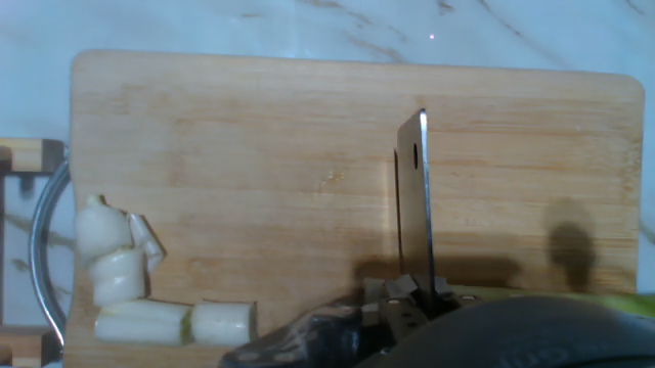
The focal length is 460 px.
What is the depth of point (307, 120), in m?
0.272
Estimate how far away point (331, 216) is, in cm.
27.3
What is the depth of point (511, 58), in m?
0.292
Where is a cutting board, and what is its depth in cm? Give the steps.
Location: (235, 146)
Edges: (348, 292), (359, 63)
Span in the image = √((359 - 348)² + (292 - 63)²) = 229 px
Real span ≈ 13.5 cm
Distance from the camera = focal length · real span / span in the image = 460 · 13.5 / 229 = 27.1 cm
